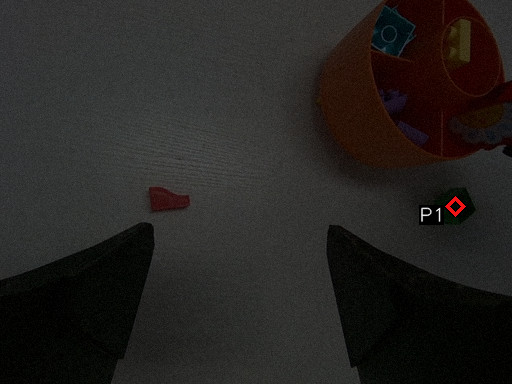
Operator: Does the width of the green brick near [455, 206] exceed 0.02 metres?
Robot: yep
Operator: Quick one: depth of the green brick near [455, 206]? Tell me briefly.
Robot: Roughly 0.356 metres.
